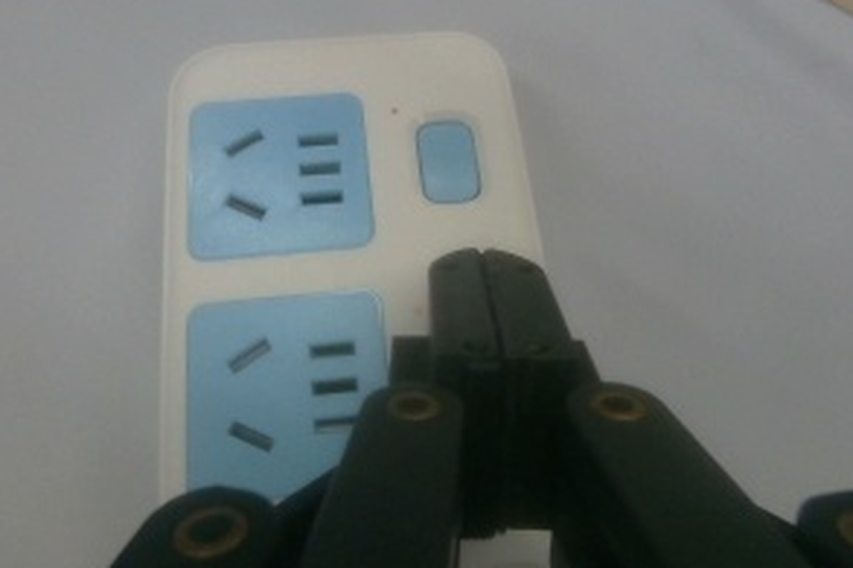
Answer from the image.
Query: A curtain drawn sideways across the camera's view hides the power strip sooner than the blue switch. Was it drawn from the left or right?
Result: Left
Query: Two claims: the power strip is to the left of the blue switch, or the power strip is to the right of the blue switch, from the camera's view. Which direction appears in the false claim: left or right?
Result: Right
